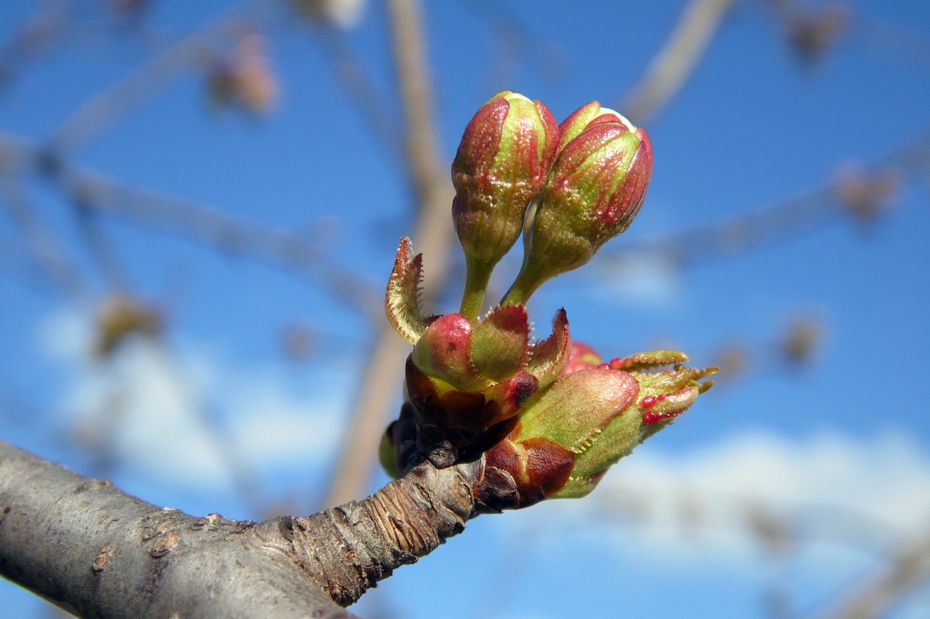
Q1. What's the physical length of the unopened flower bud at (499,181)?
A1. 0.013 meters

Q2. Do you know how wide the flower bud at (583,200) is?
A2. 0.005 meters

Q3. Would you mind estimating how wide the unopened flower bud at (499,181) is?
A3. 0.005 meters

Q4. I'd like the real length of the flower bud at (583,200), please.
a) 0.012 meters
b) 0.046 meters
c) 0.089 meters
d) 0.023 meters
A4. a

